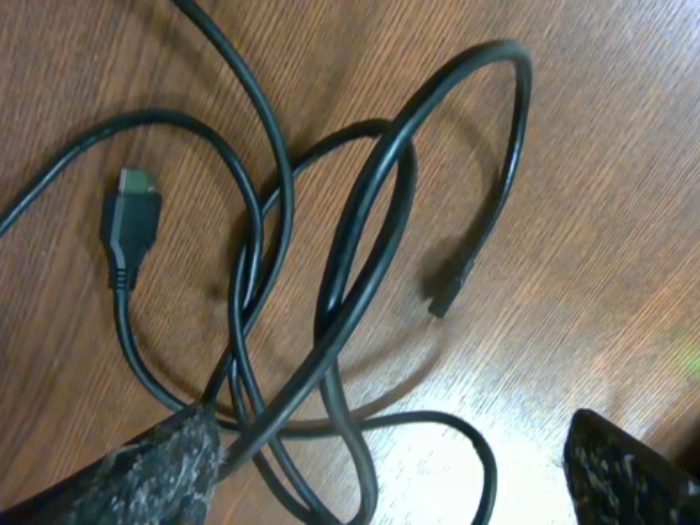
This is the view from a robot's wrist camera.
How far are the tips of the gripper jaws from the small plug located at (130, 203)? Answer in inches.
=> approximately 5.9 inches
